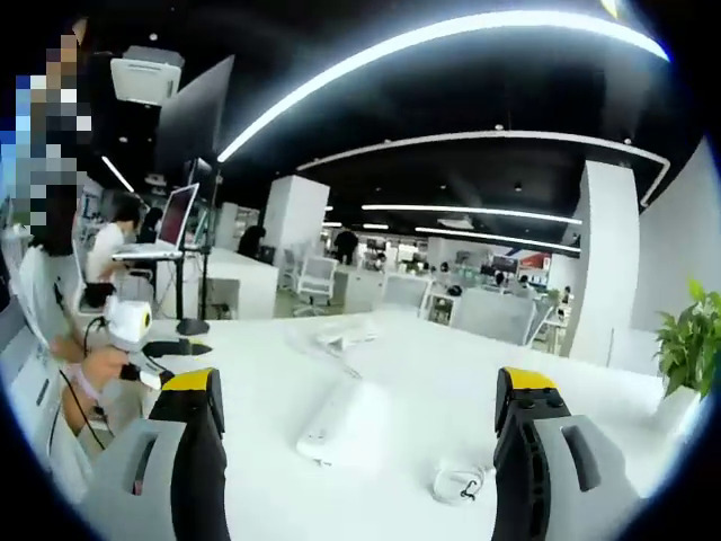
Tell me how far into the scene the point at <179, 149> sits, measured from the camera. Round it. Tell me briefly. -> The depth at the point at <179, 149> is 23 in.
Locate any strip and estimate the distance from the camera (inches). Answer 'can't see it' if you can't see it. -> <338, 423>, 12 in
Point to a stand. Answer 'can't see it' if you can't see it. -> <179, 291>
